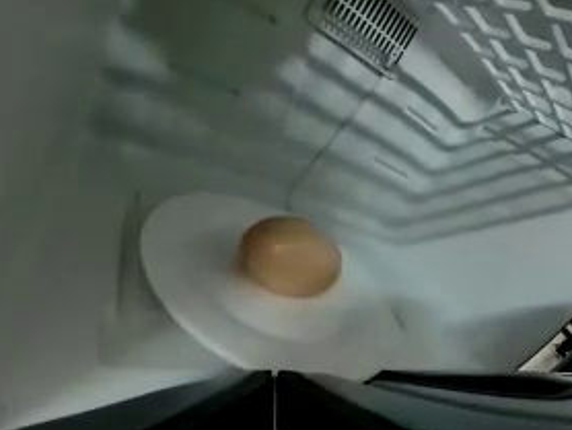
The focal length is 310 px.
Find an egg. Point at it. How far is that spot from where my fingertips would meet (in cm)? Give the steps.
Where the fingertips would meet: pixel (297, 368), depth ≈ 11.0 cm
Egg: pixel (291, 254), depth ≈ 15.2 cm
Forward = object depth - fingertip depth = 15.2 - 11.0 = 4.2 cm
Right of the fingertips ≈ 0.0 cm
Down from the fingertips ≈ -4.0 cm
Distance = sqrt(forward^2 + right^2 + down^2) = sqrt(4.2^2 + 0.0^2 + (-4.0)^2) = 5.8 cm
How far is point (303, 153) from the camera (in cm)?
27.0
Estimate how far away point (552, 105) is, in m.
0.190
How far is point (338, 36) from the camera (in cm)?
21.6
